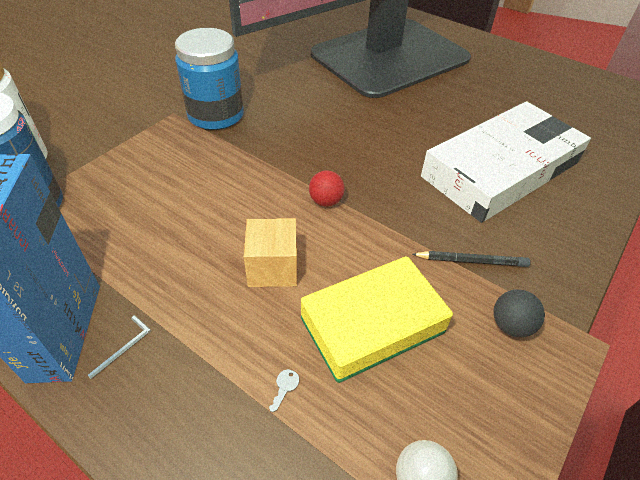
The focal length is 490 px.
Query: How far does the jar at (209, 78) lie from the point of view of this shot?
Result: Roughly 580 mm from the viewpoint.
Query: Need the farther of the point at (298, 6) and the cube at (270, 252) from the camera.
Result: Probably the point at (298, 6).
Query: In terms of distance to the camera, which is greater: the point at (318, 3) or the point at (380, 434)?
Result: The point at (318, 3) is deeper.
